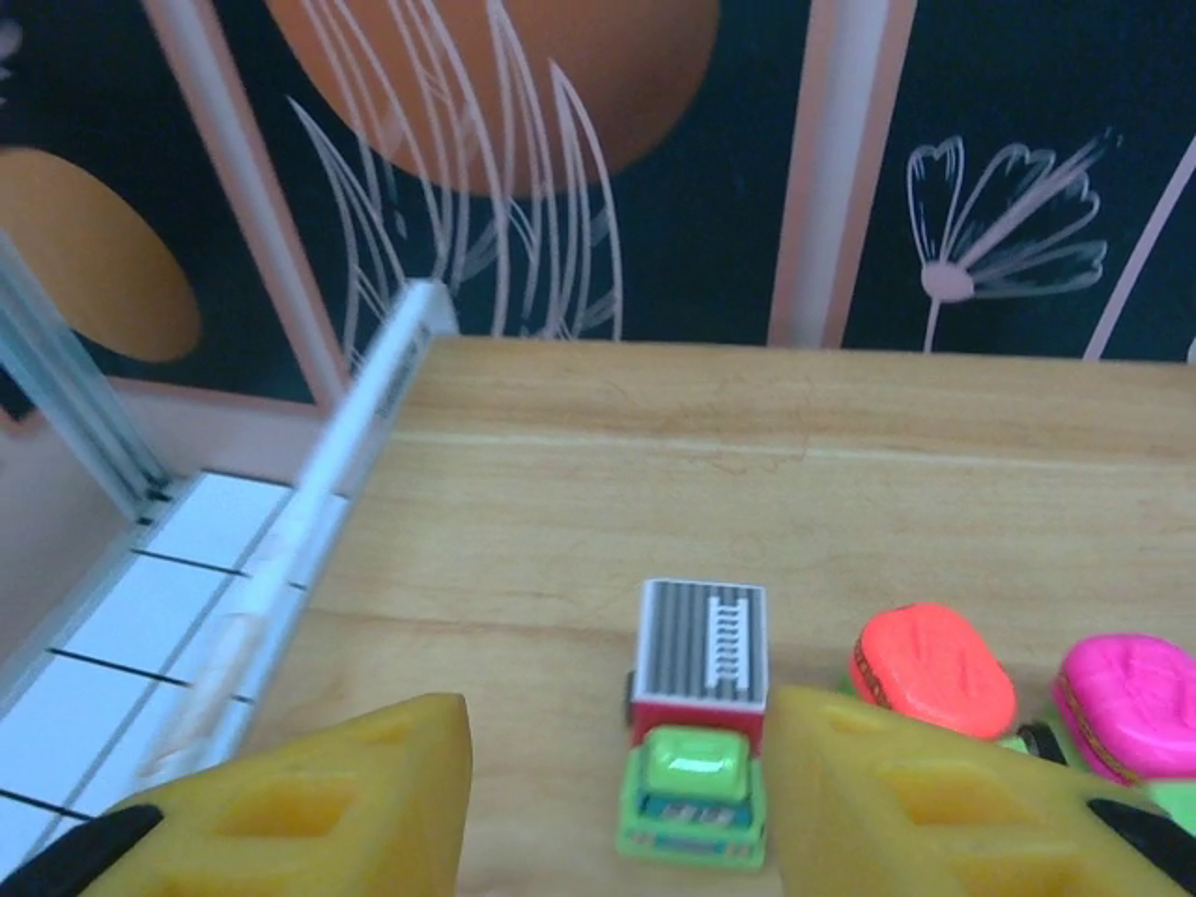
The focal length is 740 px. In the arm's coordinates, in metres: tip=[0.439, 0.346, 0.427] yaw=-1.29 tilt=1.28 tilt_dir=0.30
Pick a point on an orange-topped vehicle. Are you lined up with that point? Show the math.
Orange-topped vehicle: pixel (931, 669)
Going straight down, the gripper lands: below the picture
Gap right in the picture ≈ 0.060 m
Gap up in the picture ≈ 0.032 m
Picture right, in the arm's axes = (cos(yaw), sin(yaw)) = (cos(-1.29), sin(-1.29)) = (0.277, -0.961)
Picture up, in the arm's axes = (-sin(yaw), cos(yaw)) = (0.961, 0.277)
Move = gap right * picture right + gap up * picture up = 0.060 * (0.277, -0.961) + 0.032 * (0.961, 0.277) = (0.047, -0.049) m
New position = tip + move = (0.439, 0.346) + (0.047, -0.049) = (0.486, 0.297) m
Distance to move = sqrt(0.047^2 + (-0.049)^2) = 0.068 m
Lined up (within 0.02 m)? 0.068 >= 0.02, so no
